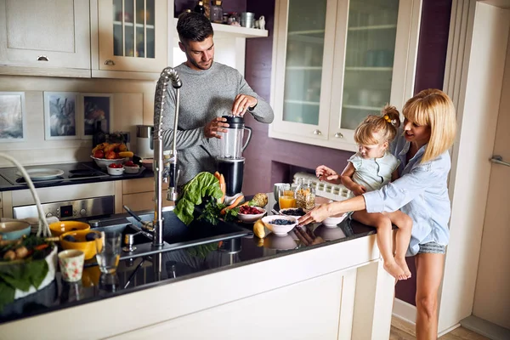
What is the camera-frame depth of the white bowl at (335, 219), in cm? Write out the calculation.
Opposite edges: (322, 222), (347, 215)
Actual size across the view ≈ 10.5 cm
Apparent size = √((347 − 322)² + (222 − 215)²) = 26 px
Focal length ≈ 470 px
Distance = focal length × actual size / apparent size = 470 × 10.5 / 26 = 189.8 cm
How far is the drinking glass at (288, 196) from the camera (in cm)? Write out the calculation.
Opposite edges: (287, 183), (287, 208)
Actual size across the view ≈ 10.6 cm
Apparent size = 208 − 183 = 25 px
Distance = focal length × actual size / apparent size = 470 × 10.6 / 25 = 199.3 cm
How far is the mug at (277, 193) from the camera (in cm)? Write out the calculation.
Opposite edges: (290, 184), (275, 200)
Actual size across the view ≈ 10.0 cm
Apparent size = √((290 − 275)² + (200 − 184)²) = 22 px
Distance = focal length × actual size / apparent size = 470 × 10.0 / 22 = 213.6 cm
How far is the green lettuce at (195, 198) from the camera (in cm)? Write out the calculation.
Opposite edges: (174, 213), (218, 180)
Actual size across the view ≈ 21.1 cm
Apparent size = √((218 − 174)² + (213 − 180)²) = 55 px
Distance = focal length × actual size / apparent size = 470 × 21.1 / 55 = 180.3 cm
